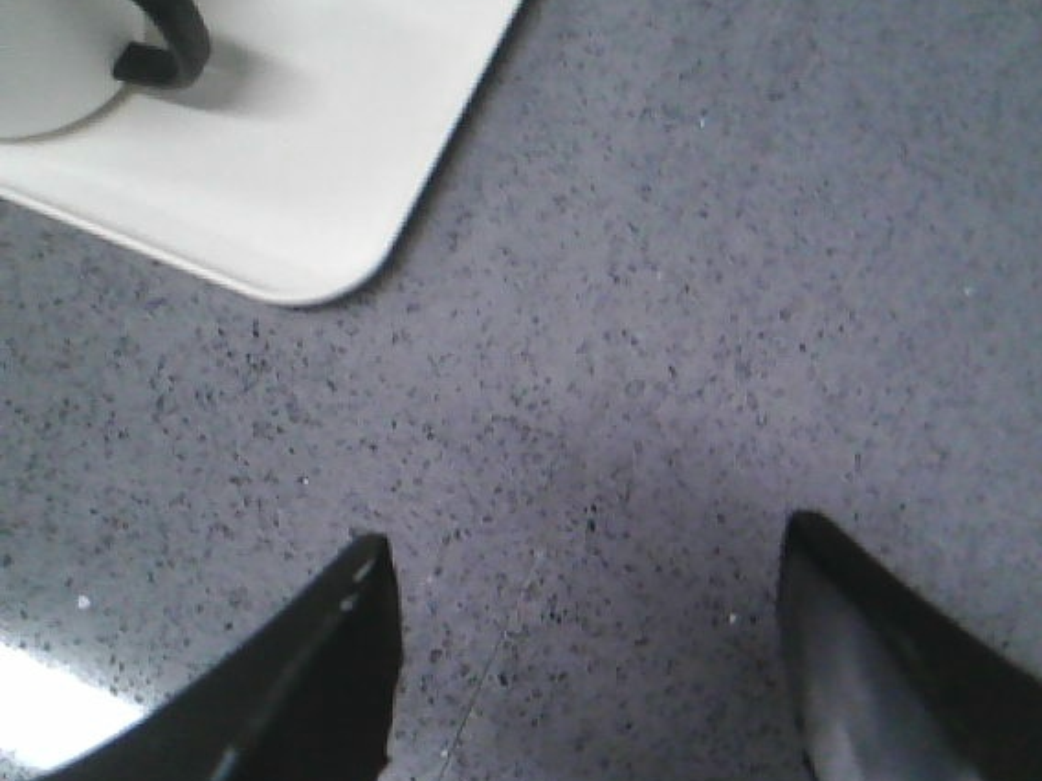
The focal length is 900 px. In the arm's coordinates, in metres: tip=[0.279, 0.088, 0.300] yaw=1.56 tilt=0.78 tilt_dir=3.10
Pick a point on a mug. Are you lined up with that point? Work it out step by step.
Mug: at (70, 32)
Where the gripper would land, going straight down: (584, 684)
Offset right in the image ≈ -0.165 m
Offset up in the image ≈ 0.205 m
Image right, in the arm's axes = (cos(yaw), sin(yaw)) = (cos(1.56), sin(1.56)) = (0.011, 1.000)
Image up, in the arm's axes = (-sin(yaw), cos(yaw)) = (-1.000, 0.011)
Move = offset right · image right + offset up · image up = -0.165 · (0.011, 1.000) + 0.205 · (-1.000, 0.011) = (-0.207, -0.163) m
Target = tip + move = (0.279, 0.088) + (-0.207, -0.163) = (0.072, -0.075) m
Distance to move = √((-0.207)² + (-0.163)²) = 0.263 m
Lined up (within 0.02 m)? 0.263 ≥ 0.02, so no
